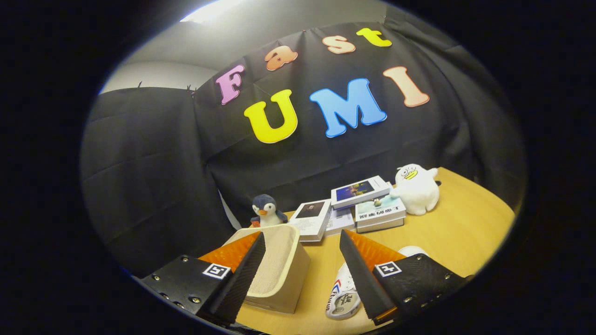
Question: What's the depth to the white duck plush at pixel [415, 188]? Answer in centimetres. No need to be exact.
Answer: 40

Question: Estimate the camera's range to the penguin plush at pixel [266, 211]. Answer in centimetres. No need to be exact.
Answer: 59

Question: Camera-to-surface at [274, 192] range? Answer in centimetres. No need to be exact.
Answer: 98

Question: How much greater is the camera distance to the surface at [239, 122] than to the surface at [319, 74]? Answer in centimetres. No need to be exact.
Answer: 19

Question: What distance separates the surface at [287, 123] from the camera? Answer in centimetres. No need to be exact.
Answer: 83

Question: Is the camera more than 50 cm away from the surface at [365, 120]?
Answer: Yes

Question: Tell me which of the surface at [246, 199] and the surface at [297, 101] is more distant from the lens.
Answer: surface at [246, 199]

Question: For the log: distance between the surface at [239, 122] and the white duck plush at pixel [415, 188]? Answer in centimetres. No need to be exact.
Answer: 103

